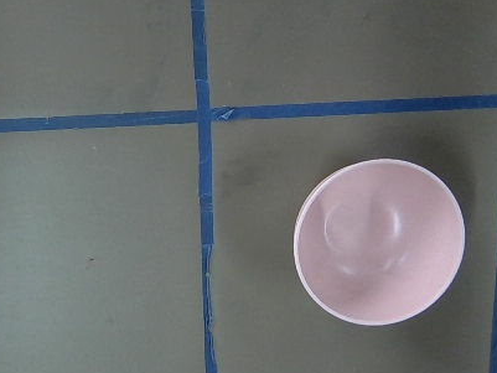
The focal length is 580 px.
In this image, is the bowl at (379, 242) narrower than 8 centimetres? no
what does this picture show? a pink bowl sitting on a grey surface marked off with strips of blue tape.
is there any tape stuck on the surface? yes, there is
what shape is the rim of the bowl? round
